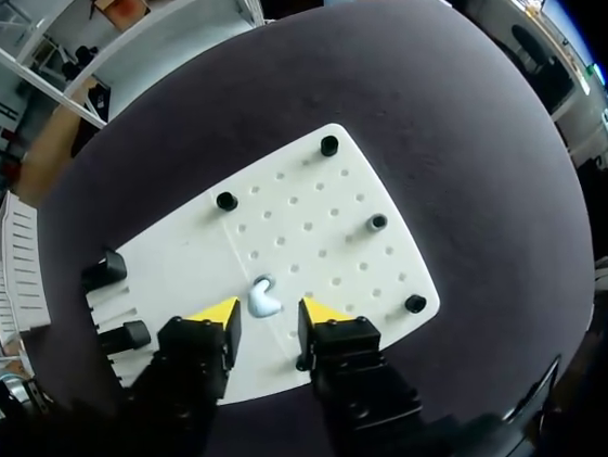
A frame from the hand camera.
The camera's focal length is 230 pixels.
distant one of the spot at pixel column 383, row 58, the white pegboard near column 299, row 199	the spot at pixel column 383, row 58
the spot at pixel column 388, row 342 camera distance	0.136 m
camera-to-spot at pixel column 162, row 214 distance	0.167 m
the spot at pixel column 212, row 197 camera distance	0.158 m
